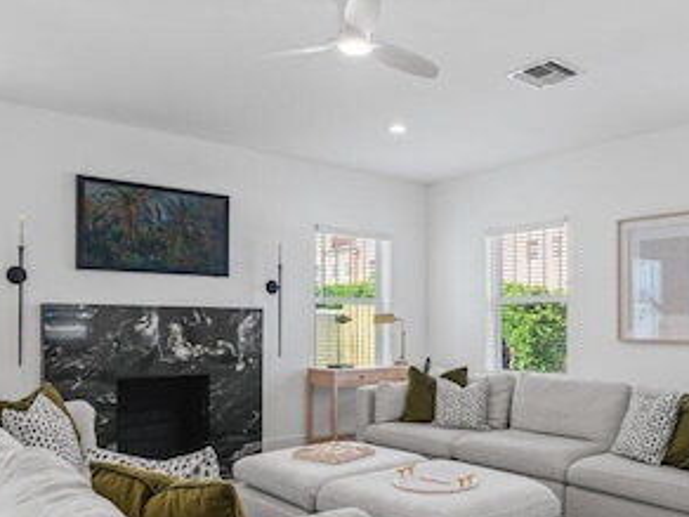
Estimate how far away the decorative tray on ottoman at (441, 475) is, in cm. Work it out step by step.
Endpoints: (394, 477), (477, 477)
True span ≈ 37.8 cm
Span in pixels = 477 - 394 = 83 px
Focal length ≈ 680 px
Depth = focal length · true span / span in pixels = 680 · 37.8 / 83 = 309.7 cm
